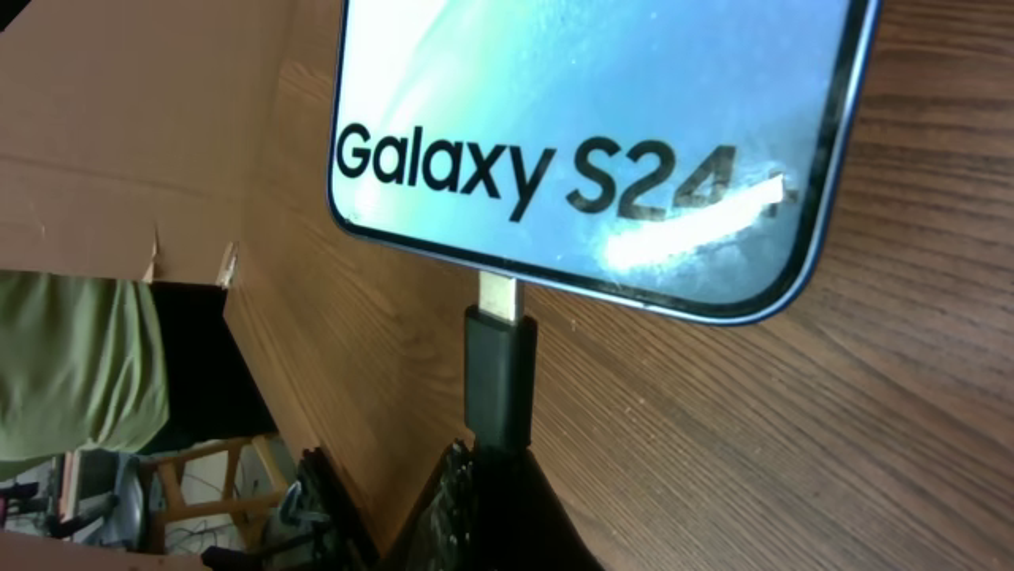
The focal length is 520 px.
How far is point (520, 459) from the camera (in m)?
0.083
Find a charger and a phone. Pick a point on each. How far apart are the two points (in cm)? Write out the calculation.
Charger: at (498, 381), depth ≈ 8.3 cm
Phone: at (602, 110), depth ≈ 5.9 cm
Offset in the image plane ≈ 3.8 cm
Depth offset = 8.3 − 5.9 = 2.4 cm
Distance = √(offset in the image plane² + depth offset²) = √(3.8² + 2.4²) = 4.5 cm
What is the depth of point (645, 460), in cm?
28.8
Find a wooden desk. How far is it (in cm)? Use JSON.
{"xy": [888, 395], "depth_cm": 21.3}
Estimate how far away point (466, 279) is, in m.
0.406
